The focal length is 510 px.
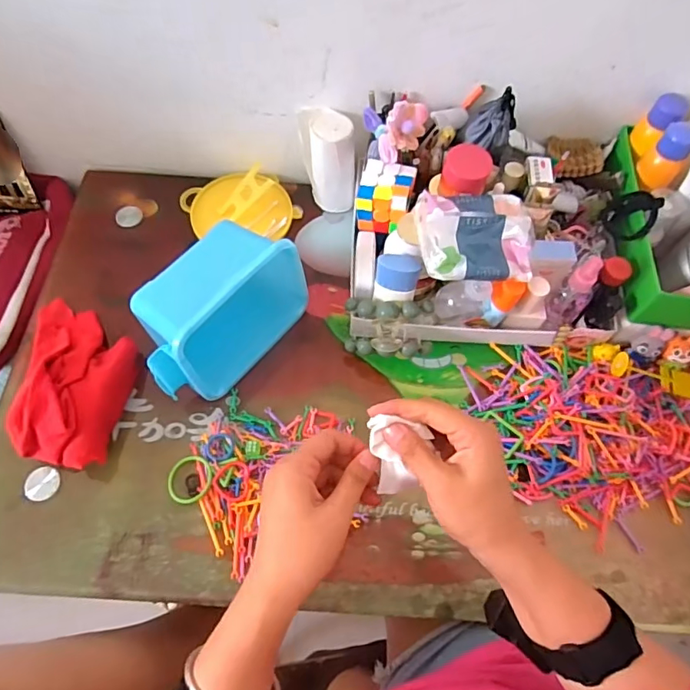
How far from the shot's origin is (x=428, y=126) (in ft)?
1.92

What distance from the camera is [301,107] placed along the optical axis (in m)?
0.60

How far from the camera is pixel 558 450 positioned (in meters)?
0.54

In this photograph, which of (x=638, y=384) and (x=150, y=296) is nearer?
(x=150, y=296)

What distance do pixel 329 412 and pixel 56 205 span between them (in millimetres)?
498

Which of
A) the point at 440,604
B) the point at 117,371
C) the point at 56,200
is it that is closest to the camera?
the point at 440,604

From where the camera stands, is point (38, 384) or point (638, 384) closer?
point (38, 384)

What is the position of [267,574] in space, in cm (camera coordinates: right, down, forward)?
(-5.0, 14.8, 33.1)

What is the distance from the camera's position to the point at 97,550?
50.3 cm

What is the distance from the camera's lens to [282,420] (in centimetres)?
56.2

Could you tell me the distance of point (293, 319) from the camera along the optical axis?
61.0 cm

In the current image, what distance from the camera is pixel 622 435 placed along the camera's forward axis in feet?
1.78

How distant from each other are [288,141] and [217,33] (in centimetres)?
13.9

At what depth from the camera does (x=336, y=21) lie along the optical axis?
0.54 m

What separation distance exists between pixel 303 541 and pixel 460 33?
53.2cm

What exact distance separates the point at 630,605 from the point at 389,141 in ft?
1.70

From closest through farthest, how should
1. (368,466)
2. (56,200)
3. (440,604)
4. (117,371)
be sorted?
1. (368,466)
2. (440,604)
3. (117,371)
4. (56,200)

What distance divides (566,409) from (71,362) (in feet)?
1.73

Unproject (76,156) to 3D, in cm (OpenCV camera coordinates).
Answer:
(-36.6, -25.7, 70.1)

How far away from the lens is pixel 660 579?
499 mm

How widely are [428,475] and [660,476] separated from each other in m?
0.33

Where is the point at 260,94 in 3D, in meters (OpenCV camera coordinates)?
(-0.097, -0.288, 0.592)
